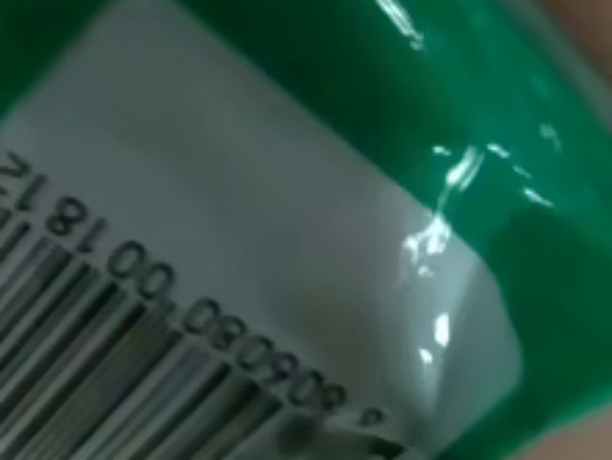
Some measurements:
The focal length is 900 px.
Does the gap between the lens and the spot at pixel column 447, row 439 exceed 2 inches? True or false?
True
What's the z-distance of the spot at pixel column 270, row 175 from the camera? Round it. Tell me briefly.
Looks like 3 inches.
How far away from the viewer does the spot at pixel column 275, row 42 sit? Round it. Tell me briefly.
Estimated at 3 inches.
depth of the spot at pixel column 45, row 1
Round it. Tell me briefly.
3 inches, roughly.
The spot at pixel column 270, row 175 and the spot at pixel column 45, row 1: distance? Round it. Tell me briefly.
Approximately 1 inch.
Please tell me the depth of the spot at pixel column 175, row 433 as seen from the camera. Round it. Tell me briefly.
Its depth is about 3 inches.
How far does the spot at pixel column 416, row 350 lie from the point of view of this shot? Round it. Tell me briefly.
3 inches, roughly.
